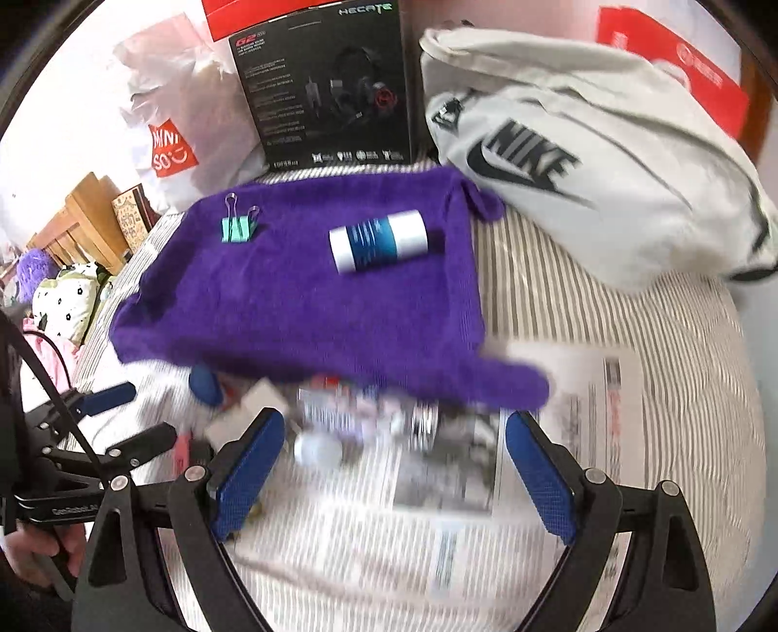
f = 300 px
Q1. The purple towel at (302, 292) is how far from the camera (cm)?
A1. approx. 24.1 cm

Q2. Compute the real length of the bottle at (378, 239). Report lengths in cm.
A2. approx. 7.5 cm

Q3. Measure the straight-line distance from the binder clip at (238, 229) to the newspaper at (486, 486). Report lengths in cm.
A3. approx. 33.0 cm

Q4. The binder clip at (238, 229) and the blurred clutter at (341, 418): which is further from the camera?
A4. the binder clip

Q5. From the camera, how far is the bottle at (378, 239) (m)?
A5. approx. 0.222 m

